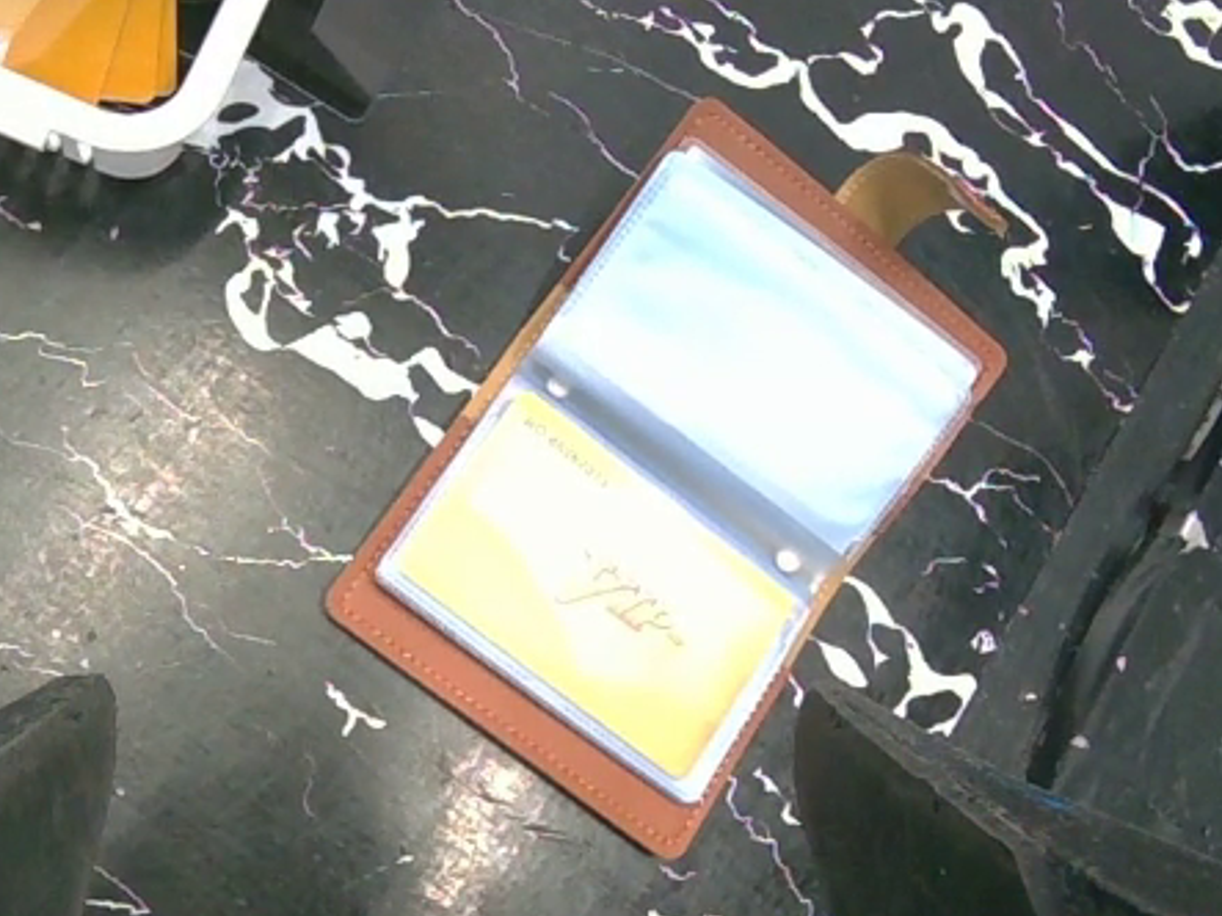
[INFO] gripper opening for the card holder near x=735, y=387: 0.101 metres
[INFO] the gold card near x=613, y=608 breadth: 0.058 metres
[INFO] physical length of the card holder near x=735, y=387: 0.186 metres
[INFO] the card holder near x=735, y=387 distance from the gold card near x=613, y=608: 0.062 metres
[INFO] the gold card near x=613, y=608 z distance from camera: 0.284 metres
